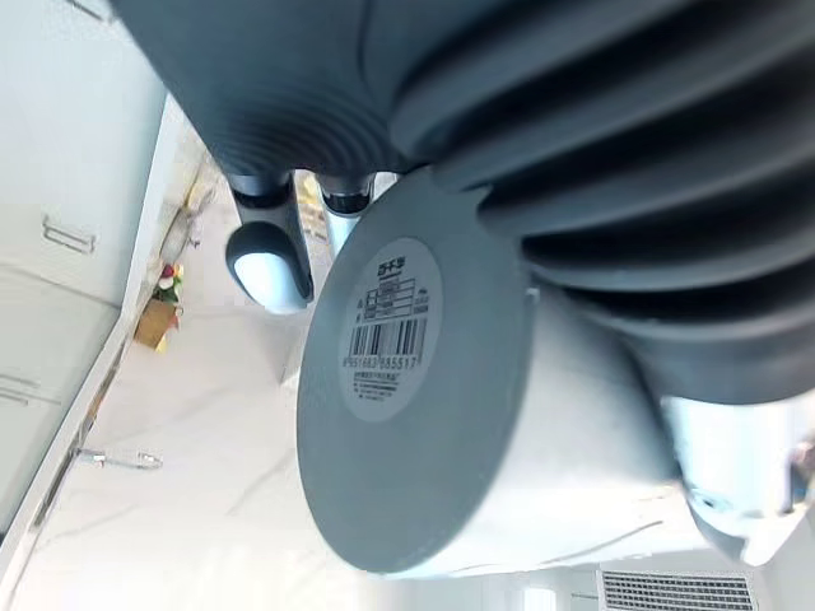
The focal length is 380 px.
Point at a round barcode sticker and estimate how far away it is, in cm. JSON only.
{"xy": [389, 336], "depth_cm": 9.0}
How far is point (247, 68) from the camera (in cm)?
6.1
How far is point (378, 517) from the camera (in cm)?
7.7
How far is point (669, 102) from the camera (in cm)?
4.7
